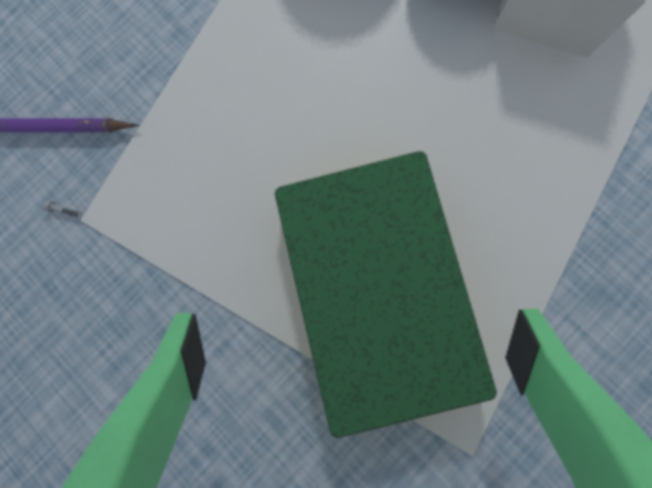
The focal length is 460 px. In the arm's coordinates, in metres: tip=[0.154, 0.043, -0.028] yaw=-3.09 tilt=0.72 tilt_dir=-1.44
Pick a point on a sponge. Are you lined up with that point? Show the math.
Sponge: pixel (382, 296)
Spot straight below the gripper: (356, 327)
Gap right in the image ≈ 0.011 m
Gap up in the image ≈ 0.012 m
Image right, in the arm's axes = (cos(yaw), sin(yaw)) = (cos(-3.09), sin(-3.09)) = (-0.999, -0.052)
Image up, in the arm's axes = (-sin(yaw), cos(yaw)) = (0.052, -0.999)
Move = gap right * image right + gap up * image up = 0.011 * (-0.999, -0.052) + 0.012 * (0.052, -0.999) = (-0.010, -0.013) m
Target = tip + move = (0.154, 0.043) + (-0.010, -0.013) = (0.144, 0.030) m
Distance to move = sqrt((-0.010)^2 + (-0.013)^2) = 0.016 m
Lined up (within 0.02 m)? 0.016 < 0.02, so yes
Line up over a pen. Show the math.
Pen: pixel (35, 125)
Spot straight below the gripper: (356, 327)
Gap right in the image ≈ -0.152 m
Gap up in the image ≈ 0.094 m
Image right, in the arm's axes = (cos(yaw), sin(yaw)) = (cos(-3.09), sin(-3.09)) = (-0.999, -0.052)
Image up, in the arm's axes = (-sin(yaw), cos(yaw)) = (0.052, -0.999)
Move = gap right * image right + gap up * image up = -0.152 * (-0.999, -0.052) + 0.094 * (0.052, -0.999) = (0.157, -0.086) m
Target = tip + move = (0.154, 0.043) + (0.157, -0.086) = (0.311, -0.043) m
Distance to move = sqrt(0.157^2 + (-0.086)^2) = 0.179 m
Lined up before the move (within 0.02 m)? 0.179 >= 0.02, so no
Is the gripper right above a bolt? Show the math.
Bolt: pixel (53, 206)
Spot straight below the gripper: (356, 327)
Gap right in the image ≈ -0.142 m
Gap up in the image ≈ 0.054 m
Image right, in the arm's axes = (cos(yaw), sin(yaw)) = (cos(-3.09), sin(-3.09)) = (-0.999, -0.052)
Image up, in the arm's axes = (-sin(yaw), cos(yaw)) = (0.052, -0.999)
Move = gap right * image right + gap up * image up = -0.142 * (-0.999, -0.052) + 0.054 * (0.052, -0.999) = (0.145, -0.047) m
Target = tip + move = (0.154, 0.043) + (0.145, -0.047) = (0.299, -0.004) m
Distance to move = sqrt(0.145^2 + (-0.047)^2) = 0.152 m
Lined up (within 0.02 m)? 0.152 >= 0.02, so no
